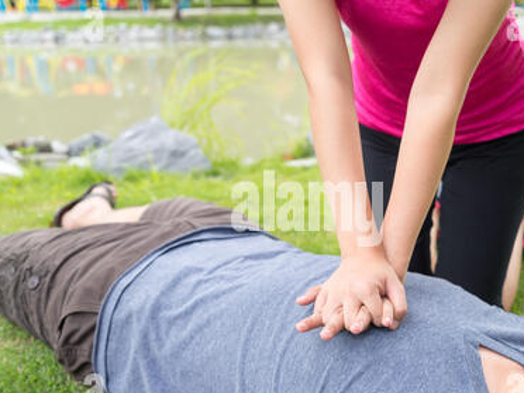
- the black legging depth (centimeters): 150
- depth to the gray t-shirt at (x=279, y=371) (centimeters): 119
